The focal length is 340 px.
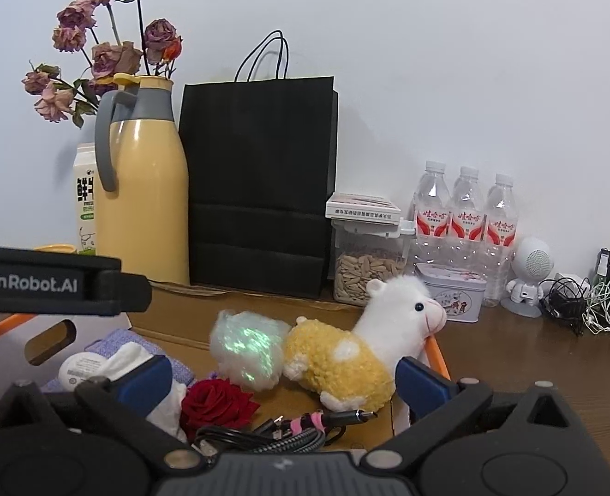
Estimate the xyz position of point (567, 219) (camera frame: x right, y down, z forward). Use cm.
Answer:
(50.8, -6.8, 51.8)

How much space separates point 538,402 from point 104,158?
42.9 cm

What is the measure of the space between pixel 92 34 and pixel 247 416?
845 millimetres

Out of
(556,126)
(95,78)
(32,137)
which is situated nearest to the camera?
(95,78)

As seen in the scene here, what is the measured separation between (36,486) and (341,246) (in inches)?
18.34

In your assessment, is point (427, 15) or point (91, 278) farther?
point (427, 15)

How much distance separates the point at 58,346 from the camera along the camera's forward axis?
0.796 ft

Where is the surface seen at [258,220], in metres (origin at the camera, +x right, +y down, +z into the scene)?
(-0.069, -0.041, 0.511)

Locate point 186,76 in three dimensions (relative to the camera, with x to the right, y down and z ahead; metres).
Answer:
(-0.229, -0.347, 0.595)

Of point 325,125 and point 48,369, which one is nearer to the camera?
point 48,369

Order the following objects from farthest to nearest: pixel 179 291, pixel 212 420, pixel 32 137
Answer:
pixel 32 137 > pixel 179 291 > pixel 212 420

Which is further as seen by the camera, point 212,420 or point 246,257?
point 246,257

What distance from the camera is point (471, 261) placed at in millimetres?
520

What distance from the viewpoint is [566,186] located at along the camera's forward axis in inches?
19.98

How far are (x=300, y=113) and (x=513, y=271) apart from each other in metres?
0.447

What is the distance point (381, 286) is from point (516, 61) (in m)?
0.554

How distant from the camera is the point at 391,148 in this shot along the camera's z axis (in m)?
0.564

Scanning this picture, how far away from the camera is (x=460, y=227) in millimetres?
517

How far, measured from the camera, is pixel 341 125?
0.571m

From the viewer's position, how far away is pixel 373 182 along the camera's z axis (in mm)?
583

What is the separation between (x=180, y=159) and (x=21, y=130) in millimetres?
735

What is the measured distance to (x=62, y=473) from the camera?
3.8 centimetres

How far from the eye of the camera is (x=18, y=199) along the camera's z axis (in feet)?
2.440
